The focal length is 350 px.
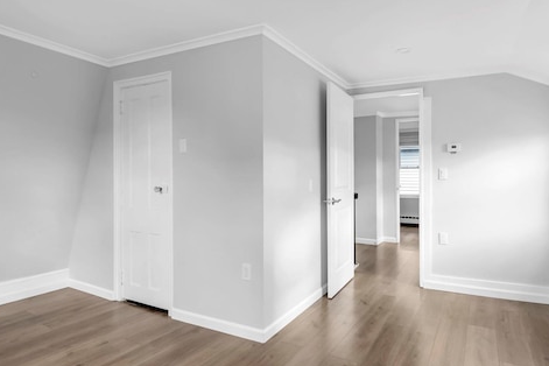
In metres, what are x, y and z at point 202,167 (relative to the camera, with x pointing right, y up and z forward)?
(-0.59, 0.13, 2.99)

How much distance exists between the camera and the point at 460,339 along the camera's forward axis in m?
2.61

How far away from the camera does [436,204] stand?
3750mm

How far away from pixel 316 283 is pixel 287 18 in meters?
2.45

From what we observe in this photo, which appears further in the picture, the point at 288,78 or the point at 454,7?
the point at 288,78

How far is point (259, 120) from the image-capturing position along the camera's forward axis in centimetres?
269

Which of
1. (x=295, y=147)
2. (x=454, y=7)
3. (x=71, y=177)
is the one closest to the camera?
(x=454, y=7)

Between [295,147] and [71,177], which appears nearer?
[295,147]

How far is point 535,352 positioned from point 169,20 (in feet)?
11.6

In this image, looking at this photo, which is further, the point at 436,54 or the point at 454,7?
the point at 436,54

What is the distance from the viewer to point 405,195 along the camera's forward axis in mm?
8295

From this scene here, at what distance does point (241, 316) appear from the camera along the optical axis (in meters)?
2.80

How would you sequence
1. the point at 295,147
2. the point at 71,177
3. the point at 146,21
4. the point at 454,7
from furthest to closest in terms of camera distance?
the point at 71,177 > the point at 295,147 > the point at 146,21 > the point at 454,7

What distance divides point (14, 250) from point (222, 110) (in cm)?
250

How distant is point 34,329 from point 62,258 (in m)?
1.10

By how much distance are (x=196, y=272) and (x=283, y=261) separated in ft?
2.44

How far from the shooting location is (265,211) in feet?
8.83

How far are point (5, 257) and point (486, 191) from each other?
477 centimetres

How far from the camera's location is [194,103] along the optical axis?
304 centimetres

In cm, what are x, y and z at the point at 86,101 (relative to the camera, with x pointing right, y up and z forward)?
(-185, 81, 367)

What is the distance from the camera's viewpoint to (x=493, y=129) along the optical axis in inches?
136

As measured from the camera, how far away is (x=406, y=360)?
2339 mm

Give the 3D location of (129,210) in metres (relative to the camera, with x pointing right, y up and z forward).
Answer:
(-1.39, -0.26, 3.55)
